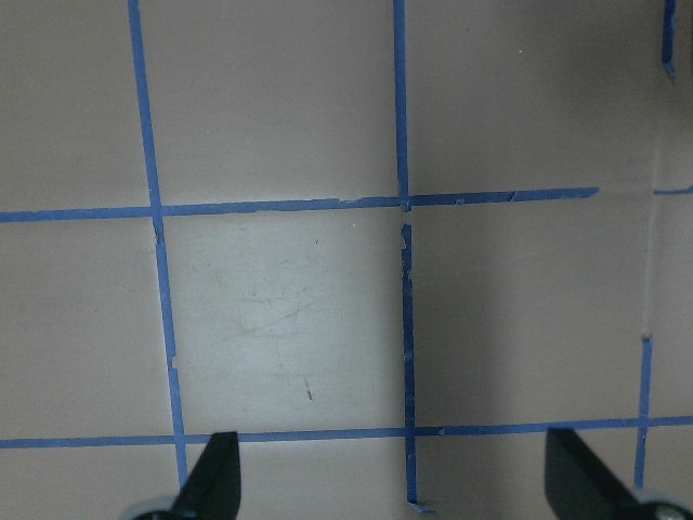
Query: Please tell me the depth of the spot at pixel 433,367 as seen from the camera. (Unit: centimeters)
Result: Around 50.7 centimeters
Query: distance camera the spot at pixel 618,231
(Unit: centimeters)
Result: Around 48.1 centimeters
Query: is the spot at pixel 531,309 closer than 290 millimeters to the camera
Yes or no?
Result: No
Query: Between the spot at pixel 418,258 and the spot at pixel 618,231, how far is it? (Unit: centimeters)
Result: Around 19.3 centimeters
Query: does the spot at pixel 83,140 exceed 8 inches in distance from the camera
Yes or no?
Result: Yes
